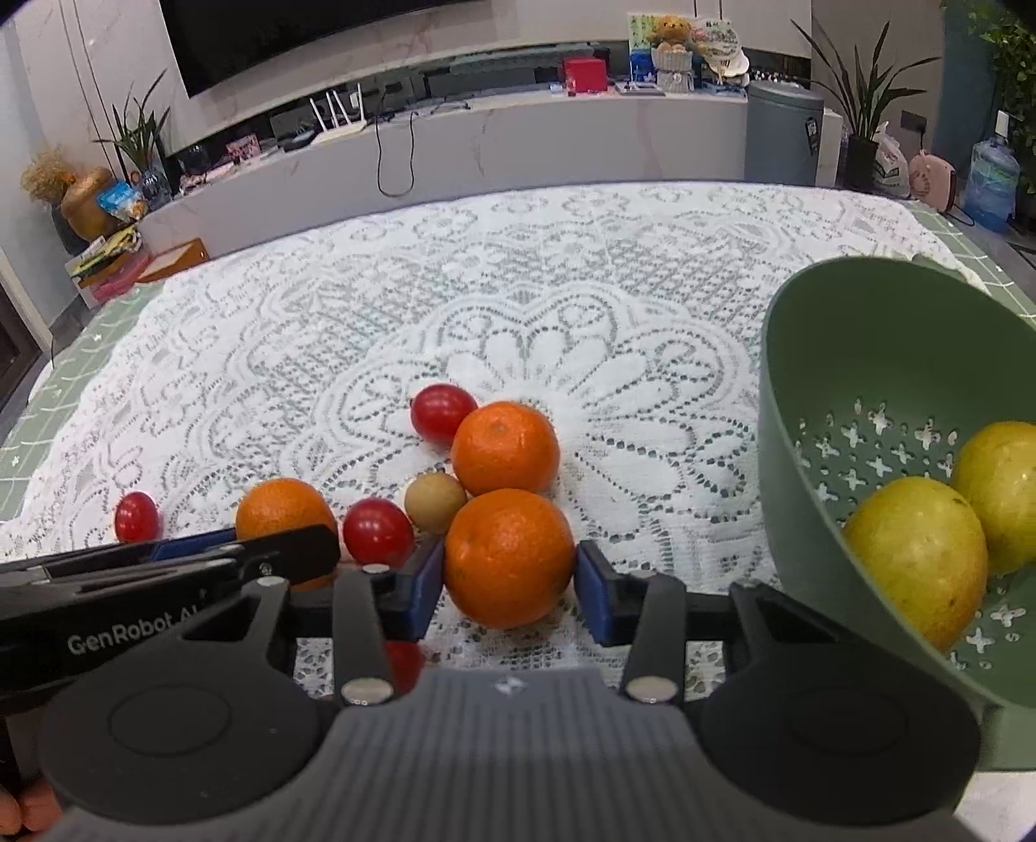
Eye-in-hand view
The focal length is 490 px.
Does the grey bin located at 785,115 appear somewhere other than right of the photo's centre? no
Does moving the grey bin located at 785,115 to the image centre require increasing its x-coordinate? no
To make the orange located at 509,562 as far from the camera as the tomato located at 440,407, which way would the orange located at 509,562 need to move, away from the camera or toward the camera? away from the camera
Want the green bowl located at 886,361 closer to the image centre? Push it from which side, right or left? right
